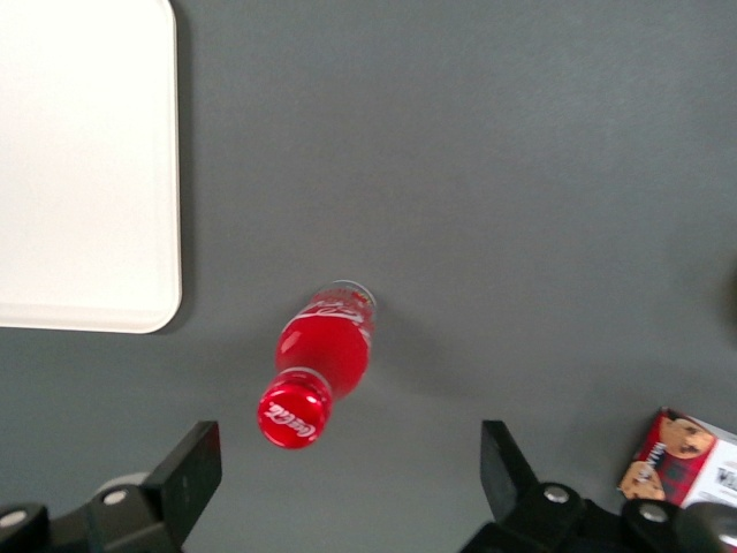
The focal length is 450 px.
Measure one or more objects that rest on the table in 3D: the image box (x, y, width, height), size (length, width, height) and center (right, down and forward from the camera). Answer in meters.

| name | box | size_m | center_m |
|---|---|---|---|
| red coca-cola bottle | [258, 280, 117, 168] | [0.050, 0.044, 0.173] | [-0.023, 0.037, 0.272] |

